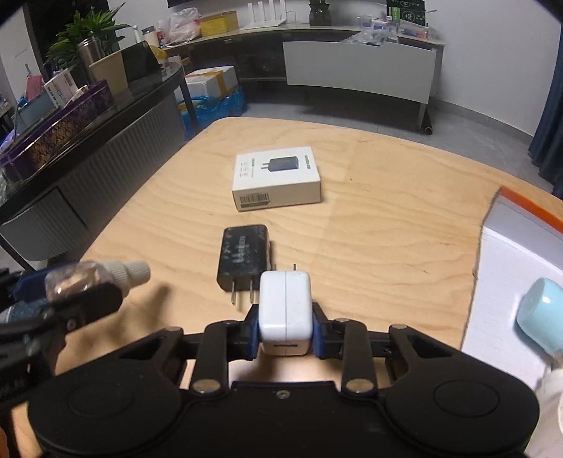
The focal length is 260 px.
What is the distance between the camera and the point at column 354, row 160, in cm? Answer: about 27.1 cm
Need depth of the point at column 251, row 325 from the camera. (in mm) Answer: about 105 mm
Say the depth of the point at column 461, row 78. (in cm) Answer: about 96.2 cm
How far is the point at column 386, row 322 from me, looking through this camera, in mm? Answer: about 161 mm
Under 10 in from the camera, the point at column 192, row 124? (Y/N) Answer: N
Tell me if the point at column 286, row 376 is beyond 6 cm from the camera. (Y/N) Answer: Y
